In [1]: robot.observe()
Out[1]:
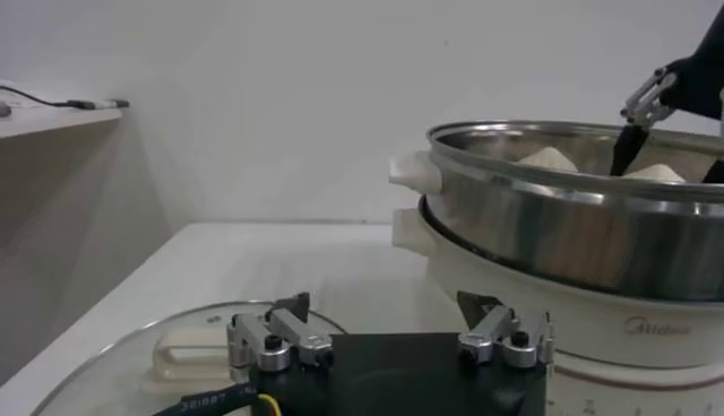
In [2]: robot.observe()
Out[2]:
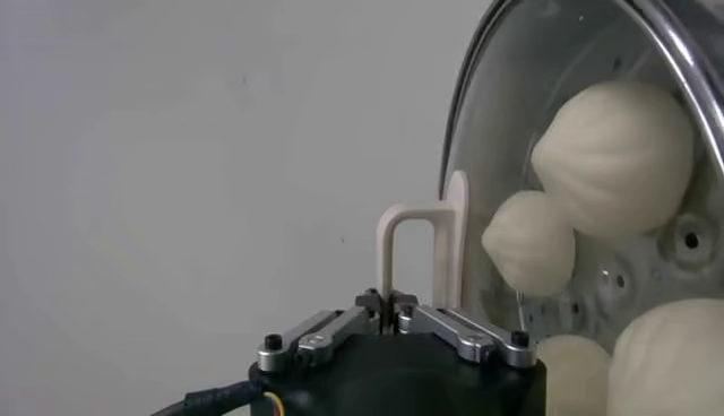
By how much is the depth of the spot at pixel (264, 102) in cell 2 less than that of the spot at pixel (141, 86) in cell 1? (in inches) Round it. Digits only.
5
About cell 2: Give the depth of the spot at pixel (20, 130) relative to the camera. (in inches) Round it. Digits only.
20
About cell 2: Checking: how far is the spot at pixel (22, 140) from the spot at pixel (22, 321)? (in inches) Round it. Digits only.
11
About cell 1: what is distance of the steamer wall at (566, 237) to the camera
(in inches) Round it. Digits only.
9
